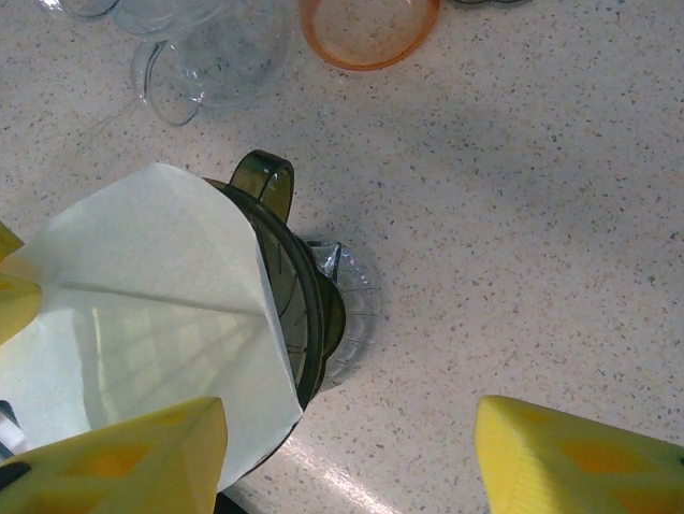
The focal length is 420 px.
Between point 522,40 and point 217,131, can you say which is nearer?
point 522,40

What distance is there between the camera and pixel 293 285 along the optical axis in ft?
0.452

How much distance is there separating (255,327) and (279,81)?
255mm

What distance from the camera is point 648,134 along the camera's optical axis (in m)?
0.278

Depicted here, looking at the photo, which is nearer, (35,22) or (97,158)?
(97,158)

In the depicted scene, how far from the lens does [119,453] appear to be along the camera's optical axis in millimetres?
71

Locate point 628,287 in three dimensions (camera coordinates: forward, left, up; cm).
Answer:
(27.1, -18.7, -2.0)

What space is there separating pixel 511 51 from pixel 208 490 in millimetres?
327

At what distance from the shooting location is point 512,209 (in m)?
0.289

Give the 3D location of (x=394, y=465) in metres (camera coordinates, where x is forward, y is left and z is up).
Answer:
(0.286, -0.036, -0.143)

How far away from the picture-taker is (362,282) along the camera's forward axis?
30.3 centimetres

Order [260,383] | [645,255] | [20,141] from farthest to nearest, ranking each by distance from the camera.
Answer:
[20,141], [645,255], [260,383]

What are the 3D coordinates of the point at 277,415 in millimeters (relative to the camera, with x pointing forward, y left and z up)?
(129, 20, -49)

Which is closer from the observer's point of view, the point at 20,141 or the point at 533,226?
the point at 533,226

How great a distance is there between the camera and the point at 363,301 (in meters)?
0.302

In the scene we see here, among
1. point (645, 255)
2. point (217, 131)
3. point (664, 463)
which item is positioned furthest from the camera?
point (217, 131)

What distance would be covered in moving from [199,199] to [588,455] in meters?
0.117

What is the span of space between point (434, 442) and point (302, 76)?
28.5 cm

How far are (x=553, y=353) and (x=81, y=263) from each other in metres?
0.272

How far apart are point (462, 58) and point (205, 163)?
0.211 metres

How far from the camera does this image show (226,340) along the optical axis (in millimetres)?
136

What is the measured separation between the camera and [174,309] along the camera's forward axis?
0.138 m

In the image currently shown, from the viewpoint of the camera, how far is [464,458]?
27.9cm
